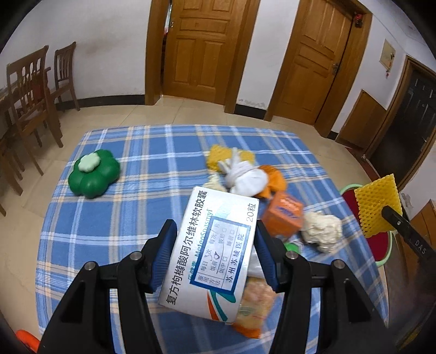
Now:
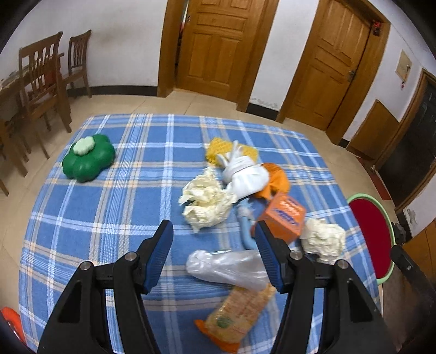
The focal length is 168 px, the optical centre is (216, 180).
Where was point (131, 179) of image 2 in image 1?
[140, 191]
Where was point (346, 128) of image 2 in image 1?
[333, 121]
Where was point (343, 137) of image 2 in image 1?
[332, 129]
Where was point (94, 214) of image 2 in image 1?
[109, 229]
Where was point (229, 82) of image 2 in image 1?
[215, 85]
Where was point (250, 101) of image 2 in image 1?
[237, 102]
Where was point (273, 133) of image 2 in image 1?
[265, 135]
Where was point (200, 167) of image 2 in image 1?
[203, 174]
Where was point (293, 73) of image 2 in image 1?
[278, 71]
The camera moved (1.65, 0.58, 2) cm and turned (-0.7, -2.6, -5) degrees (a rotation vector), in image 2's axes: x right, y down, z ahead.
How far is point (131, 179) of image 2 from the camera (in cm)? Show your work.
In image 1: (140, 191)
Lens distortion: too large to triangulate
Depth ≈ 21.2 cm
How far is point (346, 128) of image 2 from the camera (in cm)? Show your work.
In image 1: (333, 121)
Lens distortion: too large to triangulate
Depth ≈ 157.0 cm
